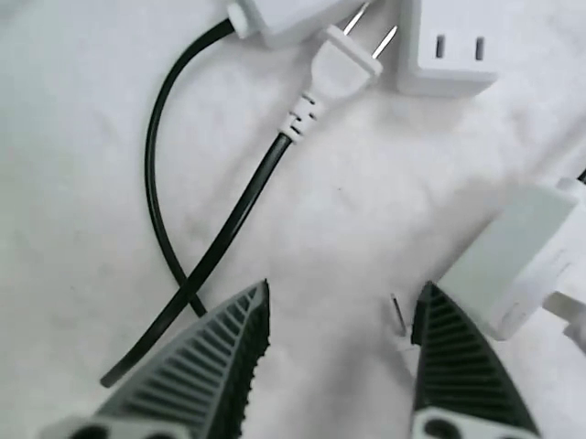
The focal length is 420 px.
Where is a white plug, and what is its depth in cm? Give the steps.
Pixel: (449, 49)
Edges: (401, 46), (497, 49)
Size in the image = sqrt((497 - 401)**2 + (49 - 46)**2) = 96 px
Real size ~ 2.6 cm
Distance from the camera = focal length * real size / size in the image = 420 * 2.6 / 96 = 11.4 cm
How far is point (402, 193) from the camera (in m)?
0.141
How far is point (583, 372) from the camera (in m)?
0.141
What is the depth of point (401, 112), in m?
0.138
